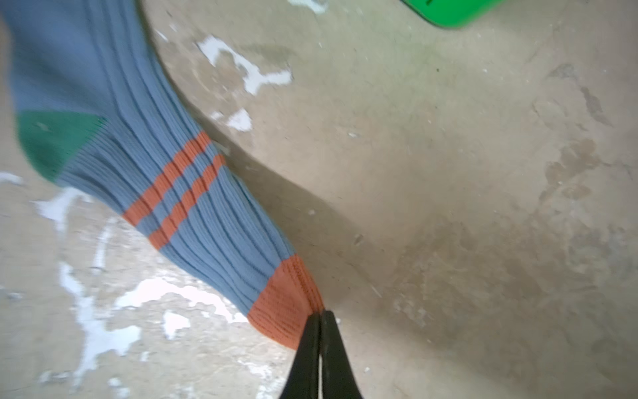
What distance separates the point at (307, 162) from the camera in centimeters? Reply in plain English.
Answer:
The depth of the point at (307, 162) is 15.6 centimetres.
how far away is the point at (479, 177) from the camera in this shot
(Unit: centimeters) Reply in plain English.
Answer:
The image puts the point at (479, 177) at a depth of 17.5 centimetres.
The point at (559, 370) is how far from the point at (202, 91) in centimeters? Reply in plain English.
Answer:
The straight-line distance between the point at (202, 91) and the point at (559, 370) is 33.3 centimetres.
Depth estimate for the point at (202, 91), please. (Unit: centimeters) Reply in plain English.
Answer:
Looking through the camera, the point at (202, 91) is about 14.8 centimetres away.
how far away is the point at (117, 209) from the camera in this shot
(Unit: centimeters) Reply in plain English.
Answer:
The camera sees the point at (117, 209) at a depth of 13.1 centimetres.
